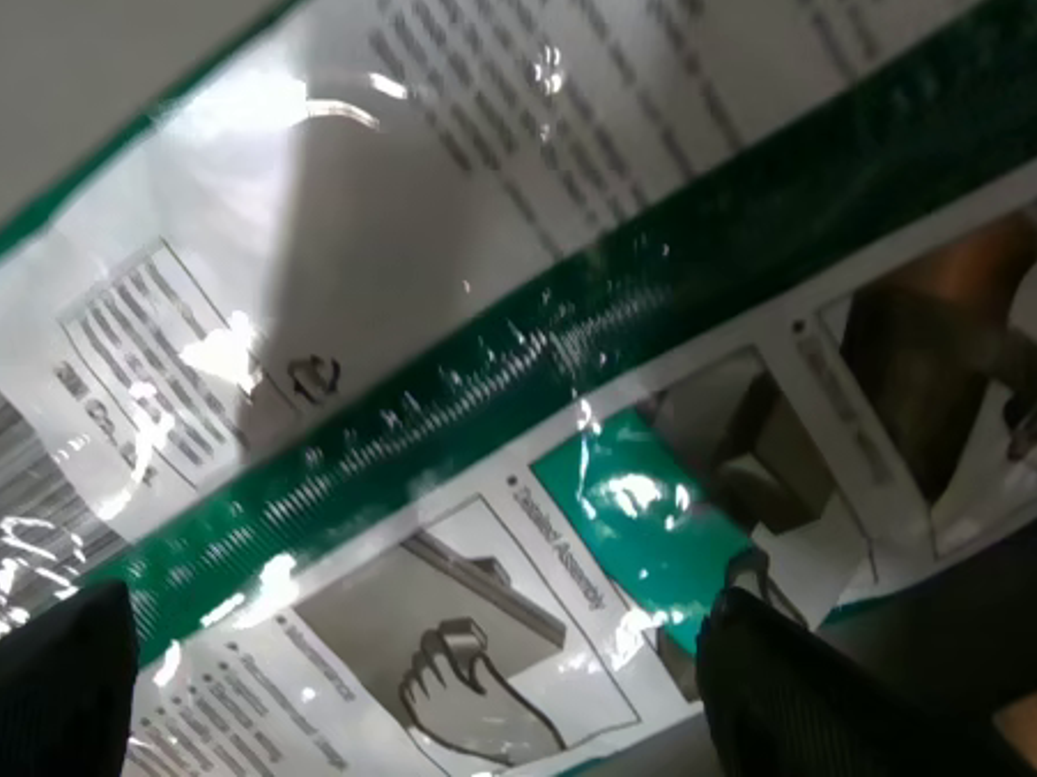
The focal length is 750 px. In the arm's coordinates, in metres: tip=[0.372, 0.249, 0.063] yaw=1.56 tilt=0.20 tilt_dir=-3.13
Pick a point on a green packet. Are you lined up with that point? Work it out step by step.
Green packet: at (578, 304)
Where the gripper would land: (416, 527)
Offset right in the picture ≈ 0.024 m
Offset up in the picture ≈ 0.037 m
Picture right, in the arm's axes = (cos(yaw), sin(yaw)) = (cos(1.56), sin(1.56)) = (0.011, 1.000)
Picture up, in the arm's axes = (-sin(yaw), cos(yaw)) = (-1.000, 0.011)
Move = offset right × picture right + offset up × picture up = 0.024 × (0.011, 1.000) + 0.037 × (-1.000, 0.011) = (-0.037, 0.024) m
Goal = tip + move = (0.372, 0.249) + (-0.037, 0.024) = (0.335, 0.273) m
Length of the move = √((-0.037)² + 0.024²) = 0.044 m
Lined up (within 0.02 m)? 0.044 ≥ 0.02, so no
